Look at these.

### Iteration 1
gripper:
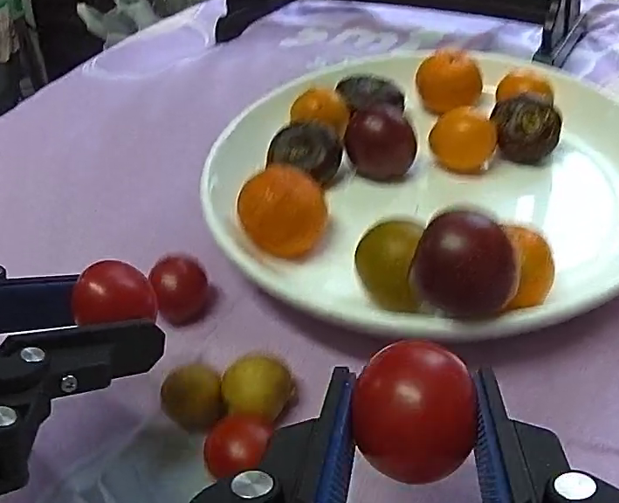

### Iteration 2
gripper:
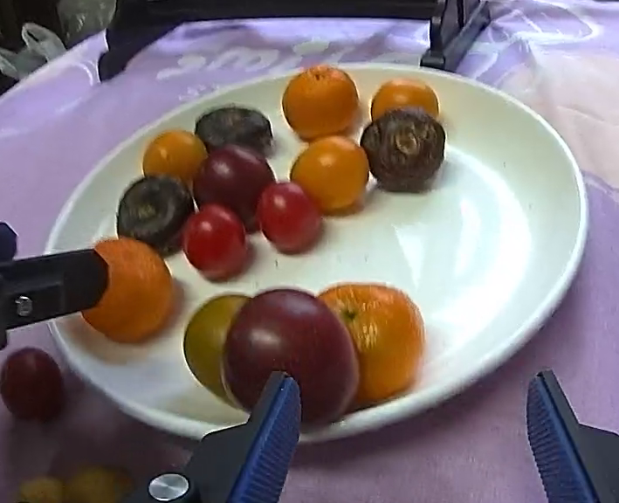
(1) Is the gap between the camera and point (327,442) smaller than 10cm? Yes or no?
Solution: No
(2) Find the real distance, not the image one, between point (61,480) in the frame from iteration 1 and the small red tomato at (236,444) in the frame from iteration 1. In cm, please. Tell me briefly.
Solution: roughly 9.2cm
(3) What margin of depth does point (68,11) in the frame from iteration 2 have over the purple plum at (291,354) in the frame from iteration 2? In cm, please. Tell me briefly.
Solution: Approximately 127.4cm.
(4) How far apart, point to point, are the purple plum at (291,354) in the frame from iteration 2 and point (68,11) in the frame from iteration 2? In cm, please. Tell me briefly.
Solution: It's about 165.5cm.
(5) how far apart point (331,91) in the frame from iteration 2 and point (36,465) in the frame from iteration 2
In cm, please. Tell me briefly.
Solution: About 24.6cm.
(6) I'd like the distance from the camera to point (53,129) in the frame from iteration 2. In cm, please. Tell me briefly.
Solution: Roughly 42.1cm.
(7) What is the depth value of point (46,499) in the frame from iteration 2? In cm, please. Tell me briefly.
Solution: It's 16.4cm away.
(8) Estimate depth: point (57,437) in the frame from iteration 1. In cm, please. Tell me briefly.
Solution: It's roughly 21.6cm from the lens.
